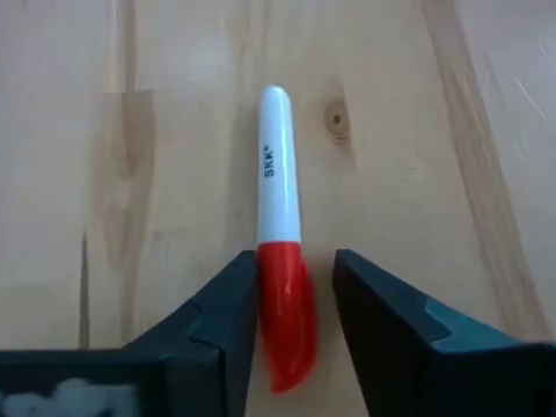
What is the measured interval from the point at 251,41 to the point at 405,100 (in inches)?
2.00

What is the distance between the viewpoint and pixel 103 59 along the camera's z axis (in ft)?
0.389

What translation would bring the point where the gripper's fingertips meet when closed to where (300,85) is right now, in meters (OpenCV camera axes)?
(-0.001, -0.055, 0.005)

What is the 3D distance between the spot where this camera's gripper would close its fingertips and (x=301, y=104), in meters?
0.049

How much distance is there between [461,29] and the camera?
4.58 inches

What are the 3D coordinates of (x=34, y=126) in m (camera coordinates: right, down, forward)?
(-0.076, -0.025, 0.114)

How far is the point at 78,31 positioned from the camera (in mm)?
121

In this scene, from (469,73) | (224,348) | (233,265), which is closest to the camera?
(224,348)

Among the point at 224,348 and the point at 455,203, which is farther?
the point at 455,203

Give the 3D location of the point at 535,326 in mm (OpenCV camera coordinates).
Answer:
(65, 30, 97)

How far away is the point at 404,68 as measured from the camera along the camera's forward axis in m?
0.114

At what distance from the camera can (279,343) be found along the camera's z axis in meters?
0.087

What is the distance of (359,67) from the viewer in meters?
0.115

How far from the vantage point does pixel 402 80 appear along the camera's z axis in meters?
0.113

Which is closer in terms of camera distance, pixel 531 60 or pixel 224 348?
pixel 224 348

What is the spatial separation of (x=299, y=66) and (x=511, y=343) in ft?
0.296

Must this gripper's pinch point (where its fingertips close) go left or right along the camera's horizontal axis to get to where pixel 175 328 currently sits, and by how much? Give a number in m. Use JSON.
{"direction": "left", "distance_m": 0.025}

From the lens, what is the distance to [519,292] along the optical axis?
0.099 meters

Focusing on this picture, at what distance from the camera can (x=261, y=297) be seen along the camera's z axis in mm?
91

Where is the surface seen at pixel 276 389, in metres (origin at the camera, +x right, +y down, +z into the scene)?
(0.000, 0.043, 0.089)

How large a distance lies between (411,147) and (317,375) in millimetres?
67

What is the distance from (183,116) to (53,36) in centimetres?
5.5

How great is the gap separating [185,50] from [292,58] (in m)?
0.034

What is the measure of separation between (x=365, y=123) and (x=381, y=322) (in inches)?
2.32

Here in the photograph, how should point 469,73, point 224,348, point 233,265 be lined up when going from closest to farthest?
point 224,348 → point 233,265 → point 469,73

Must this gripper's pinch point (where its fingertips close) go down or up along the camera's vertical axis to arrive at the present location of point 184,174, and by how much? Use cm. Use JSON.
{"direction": "up", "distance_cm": 2.8}
